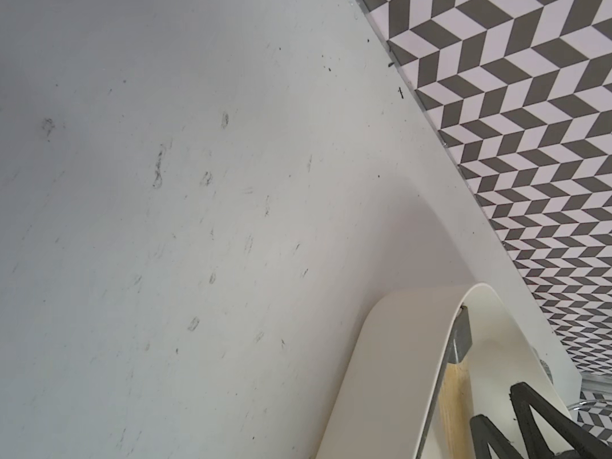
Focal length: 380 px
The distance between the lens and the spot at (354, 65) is 32.6 centimetres.
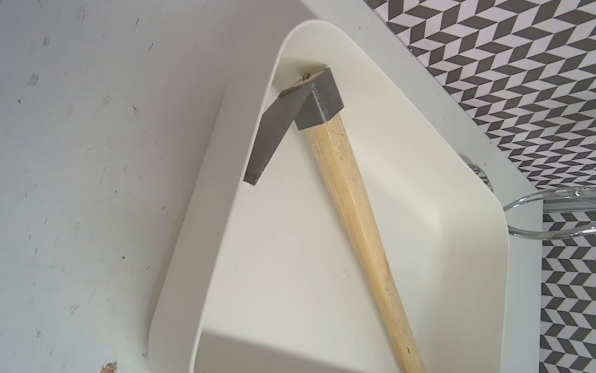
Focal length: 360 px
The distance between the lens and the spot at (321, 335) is 34.2 centimetres.
